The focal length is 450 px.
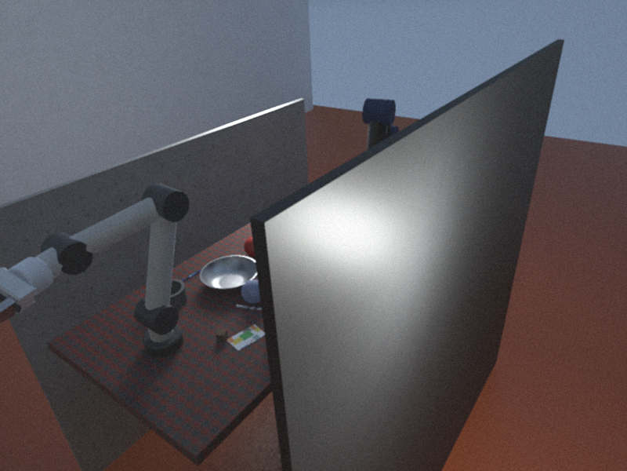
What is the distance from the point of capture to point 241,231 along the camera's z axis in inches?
65.57

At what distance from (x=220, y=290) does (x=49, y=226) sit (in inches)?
20.74

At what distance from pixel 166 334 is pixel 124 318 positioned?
9.17 inches

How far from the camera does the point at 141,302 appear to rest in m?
1.104

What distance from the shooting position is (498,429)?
178.4cm

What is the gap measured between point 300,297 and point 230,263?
0.944 m

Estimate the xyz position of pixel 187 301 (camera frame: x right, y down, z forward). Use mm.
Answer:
(-365, 190, 1318)

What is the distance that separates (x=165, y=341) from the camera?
1120 millimetres

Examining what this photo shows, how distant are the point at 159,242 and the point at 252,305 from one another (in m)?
0.357

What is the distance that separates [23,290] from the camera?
2.777 feet

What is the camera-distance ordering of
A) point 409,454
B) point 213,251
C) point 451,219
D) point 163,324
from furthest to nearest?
point 213,251 → point 409,454 → point 163,324 → point 451,219

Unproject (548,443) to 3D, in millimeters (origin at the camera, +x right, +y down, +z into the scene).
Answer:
(892, 788, 1724)

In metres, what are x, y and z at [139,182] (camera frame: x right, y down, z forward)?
(-0.579, -0.176, 1.513)

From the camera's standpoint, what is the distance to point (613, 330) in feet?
7.323

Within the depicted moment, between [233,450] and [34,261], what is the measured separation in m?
1.193

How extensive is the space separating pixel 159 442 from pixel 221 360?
0.951m

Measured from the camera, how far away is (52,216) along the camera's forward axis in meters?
1.307

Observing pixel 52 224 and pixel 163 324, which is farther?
pixel 52 224

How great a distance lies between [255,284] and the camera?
1265mm

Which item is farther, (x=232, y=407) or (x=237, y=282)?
(x=237, y=282)

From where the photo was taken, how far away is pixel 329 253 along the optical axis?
1.838 ft

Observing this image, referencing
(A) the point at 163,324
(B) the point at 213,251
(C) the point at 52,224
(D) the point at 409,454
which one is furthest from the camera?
(B) the point at 213,251

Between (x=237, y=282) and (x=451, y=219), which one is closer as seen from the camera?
(x=451, y=219)
